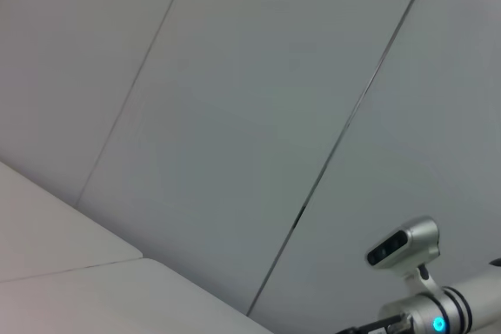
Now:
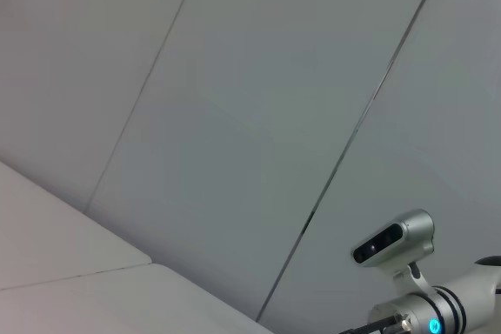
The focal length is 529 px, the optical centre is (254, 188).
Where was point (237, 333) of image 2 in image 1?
[227, 327]
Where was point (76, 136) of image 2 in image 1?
[67, 130]
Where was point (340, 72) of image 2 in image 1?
[331, 68]
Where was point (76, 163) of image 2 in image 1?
[67, 157]
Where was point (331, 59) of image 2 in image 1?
[322, 55]
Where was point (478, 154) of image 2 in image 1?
[467, 149]
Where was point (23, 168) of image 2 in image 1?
[12, 163]
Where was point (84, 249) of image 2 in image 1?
[75, 244]
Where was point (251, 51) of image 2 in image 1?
[243, 46]
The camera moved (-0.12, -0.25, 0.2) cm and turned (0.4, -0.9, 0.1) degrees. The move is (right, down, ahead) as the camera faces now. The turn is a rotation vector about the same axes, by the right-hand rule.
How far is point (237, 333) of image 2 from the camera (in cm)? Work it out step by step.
Same point in image 1: (227, 327)
Lens distortion: small
With the camera's turn undone = (227, 327) rotated by (-0.4, 0.9, -0.1) degrees = (236, 331)
Disparity in y = 331 - 333 = -2 px, too small to triangulate
Depth ≈ 79.5 cm
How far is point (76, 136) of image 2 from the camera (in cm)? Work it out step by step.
Same point in image 1: (67, 130)
Lens distortion: small
With the camera's turn undone = (67, 130) rotated by (-0.4, 0.9, -0.1) degrees = (76, 134)
Disparity in y = 134 - 136 = -2 px, too small to triangulate
Depth ≈ 102.3 cm
